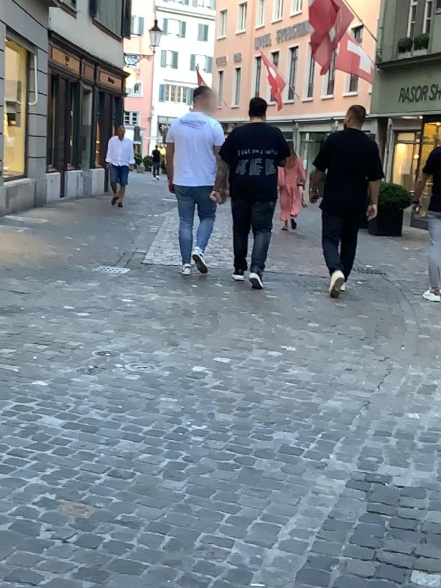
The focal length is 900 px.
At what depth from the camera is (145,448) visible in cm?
374

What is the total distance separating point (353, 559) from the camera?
2.87 meters

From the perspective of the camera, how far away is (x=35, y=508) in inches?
120

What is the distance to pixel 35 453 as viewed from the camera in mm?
3562

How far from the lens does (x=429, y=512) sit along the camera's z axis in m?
3.28

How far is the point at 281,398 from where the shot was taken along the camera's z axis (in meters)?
4.67
